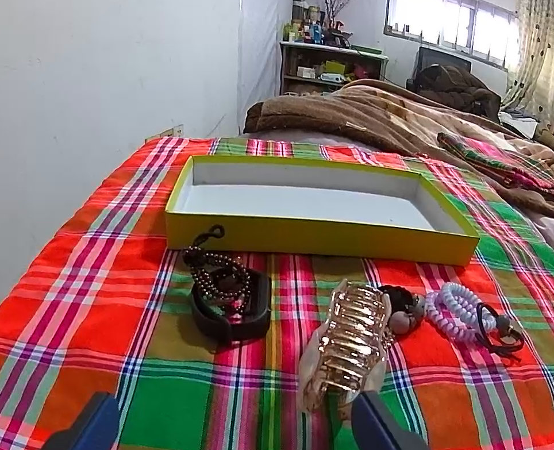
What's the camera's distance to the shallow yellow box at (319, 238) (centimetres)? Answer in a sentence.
The distance from the camera to the shallow yellow box at (319, 238) is 28.0 centimetres.
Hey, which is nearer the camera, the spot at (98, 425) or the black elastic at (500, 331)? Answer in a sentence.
Of the black elastic at (500, 331) and the spot at (98, 425), the one nearer the lens is the spot at (98, 425).
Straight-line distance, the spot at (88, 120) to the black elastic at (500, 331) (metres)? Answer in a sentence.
The distance separating the spot at (88, 120) and the black elastic at (500, 331) is roughly 1.092 metres.
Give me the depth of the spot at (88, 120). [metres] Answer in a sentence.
From where the picture was taken, the spot at (88, 120) is about 0.930 metres away.
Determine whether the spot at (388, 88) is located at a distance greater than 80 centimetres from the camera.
Yes
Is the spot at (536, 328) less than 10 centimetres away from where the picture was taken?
No
